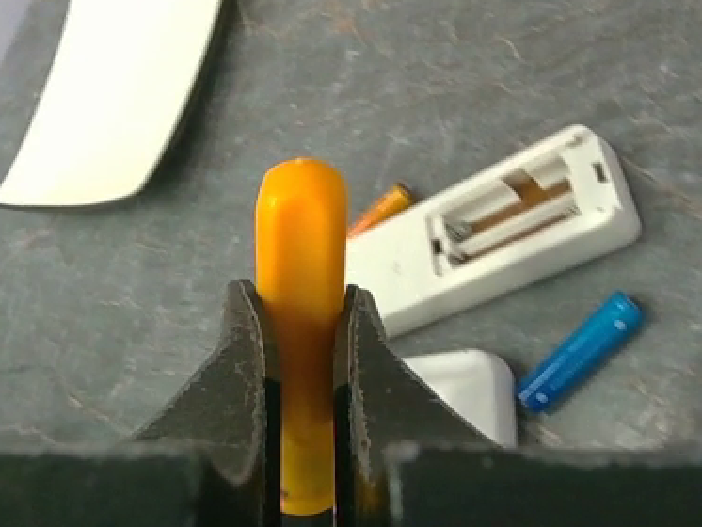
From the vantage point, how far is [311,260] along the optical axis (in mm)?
120

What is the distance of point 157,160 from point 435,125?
0.520 ft

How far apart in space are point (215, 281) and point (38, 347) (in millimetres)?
169

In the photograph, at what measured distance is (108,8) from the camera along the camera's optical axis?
50.1cm

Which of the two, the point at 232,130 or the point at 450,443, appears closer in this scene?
the point at 450,443

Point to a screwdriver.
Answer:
(302, 232)

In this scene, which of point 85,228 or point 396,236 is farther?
point 85,228

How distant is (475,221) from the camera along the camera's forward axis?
0.248m

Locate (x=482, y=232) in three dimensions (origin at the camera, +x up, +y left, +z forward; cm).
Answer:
(1.0, -4.3, 24.4)

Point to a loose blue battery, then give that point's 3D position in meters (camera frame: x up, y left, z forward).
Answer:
(580,349), at (-0.024, -0.066, 0.216)

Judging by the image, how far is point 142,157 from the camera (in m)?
0.392

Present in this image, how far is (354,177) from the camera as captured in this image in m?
0.310

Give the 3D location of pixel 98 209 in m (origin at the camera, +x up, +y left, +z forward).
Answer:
(0.034, 0.158, 0.454)

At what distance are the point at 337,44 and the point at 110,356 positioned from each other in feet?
0.670

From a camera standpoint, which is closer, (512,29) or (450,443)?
(450,443)

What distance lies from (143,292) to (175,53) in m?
0.140

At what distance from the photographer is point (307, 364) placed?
0.426ft

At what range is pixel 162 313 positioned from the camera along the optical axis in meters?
0.373

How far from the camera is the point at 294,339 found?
5.01 inches
